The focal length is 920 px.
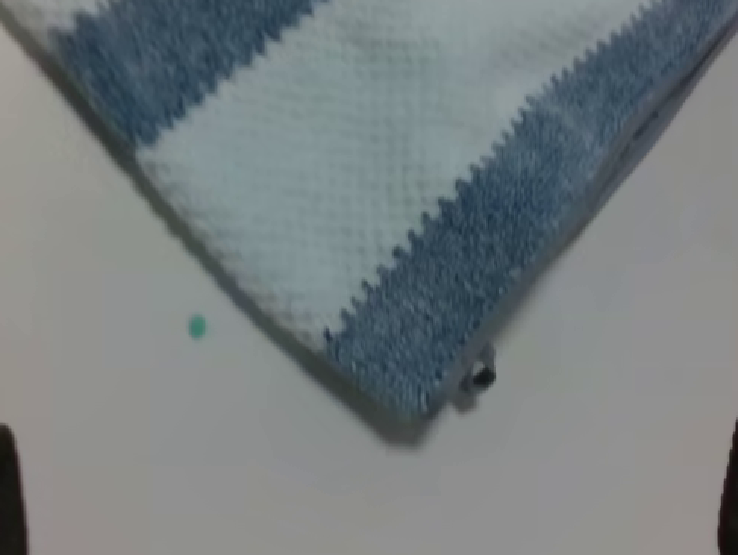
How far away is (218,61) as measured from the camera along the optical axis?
12.91 inches

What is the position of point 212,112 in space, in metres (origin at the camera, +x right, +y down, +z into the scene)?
(-0.055, -0.058, 0.325)

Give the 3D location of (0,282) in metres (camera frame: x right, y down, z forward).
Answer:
(-0.120, 0.002, 0.300)

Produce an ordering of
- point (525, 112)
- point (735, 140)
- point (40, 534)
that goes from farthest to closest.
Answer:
point (735, 140)
point (525, 112)
point (40, 534)

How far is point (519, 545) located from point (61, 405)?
0.186 metres

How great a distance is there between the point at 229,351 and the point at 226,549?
0.223 ft

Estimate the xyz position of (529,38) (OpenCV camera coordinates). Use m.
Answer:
(0.064, -0.095, 0.368)

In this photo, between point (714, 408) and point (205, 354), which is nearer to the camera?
point (205, 354)

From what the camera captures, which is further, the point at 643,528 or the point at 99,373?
the point at 643,528

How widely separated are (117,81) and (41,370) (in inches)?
3.93

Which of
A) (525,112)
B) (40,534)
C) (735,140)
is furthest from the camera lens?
(735,140)

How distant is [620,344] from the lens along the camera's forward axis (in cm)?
40.4

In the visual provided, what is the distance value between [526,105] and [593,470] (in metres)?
0.154

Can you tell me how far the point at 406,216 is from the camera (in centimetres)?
33.7

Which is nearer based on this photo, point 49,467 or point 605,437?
point 49,467

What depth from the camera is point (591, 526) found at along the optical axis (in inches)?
15.34

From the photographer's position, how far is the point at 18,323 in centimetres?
30.1

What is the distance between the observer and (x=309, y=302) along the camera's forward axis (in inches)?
12.87

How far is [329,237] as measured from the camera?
0.333 metres

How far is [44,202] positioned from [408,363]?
5.42 inches

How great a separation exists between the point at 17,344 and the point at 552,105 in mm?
217

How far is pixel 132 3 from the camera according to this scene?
1.028 ft

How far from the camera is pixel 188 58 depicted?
1.058 ft
